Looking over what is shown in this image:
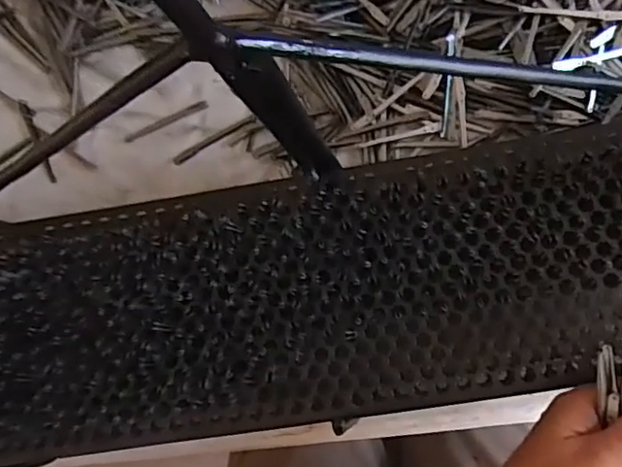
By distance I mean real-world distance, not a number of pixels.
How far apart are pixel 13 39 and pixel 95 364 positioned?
296 millimetres

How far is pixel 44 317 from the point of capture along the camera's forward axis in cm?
35.9

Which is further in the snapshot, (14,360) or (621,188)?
(14,360)

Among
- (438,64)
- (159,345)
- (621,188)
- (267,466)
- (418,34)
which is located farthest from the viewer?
(267,466)

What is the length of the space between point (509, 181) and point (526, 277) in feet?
0.180

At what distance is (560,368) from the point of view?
11.69 inches

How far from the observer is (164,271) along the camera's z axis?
13.79 inches

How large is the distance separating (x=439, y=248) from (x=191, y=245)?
0.471 ft

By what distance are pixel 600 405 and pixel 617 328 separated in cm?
4.4

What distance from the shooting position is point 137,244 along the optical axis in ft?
1.184

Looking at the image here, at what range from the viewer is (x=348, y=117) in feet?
1.364

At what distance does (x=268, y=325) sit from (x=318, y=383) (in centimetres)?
4.4

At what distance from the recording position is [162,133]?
46.1cm

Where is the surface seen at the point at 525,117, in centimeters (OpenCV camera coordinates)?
(14.7, -7.9, 38.4)

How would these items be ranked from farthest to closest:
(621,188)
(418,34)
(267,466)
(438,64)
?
(267,466) → (418,34) → (621,188) → (438,64)

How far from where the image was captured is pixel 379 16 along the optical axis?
414mm

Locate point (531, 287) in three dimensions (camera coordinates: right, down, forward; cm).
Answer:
(12.2, 3.0, 30.5)

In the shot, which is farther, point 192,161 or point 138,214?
point 192,161

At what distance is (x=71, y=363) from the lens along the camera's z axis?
13.72 inches

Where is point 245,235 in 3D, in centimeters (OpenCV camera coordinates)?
(-3.5, 0.1, 34.5)

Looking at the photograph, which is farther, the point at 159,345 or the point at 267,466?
the point at 267,466

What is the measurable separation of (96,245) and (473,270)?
221mm

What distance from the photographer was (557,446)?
0.845 feet
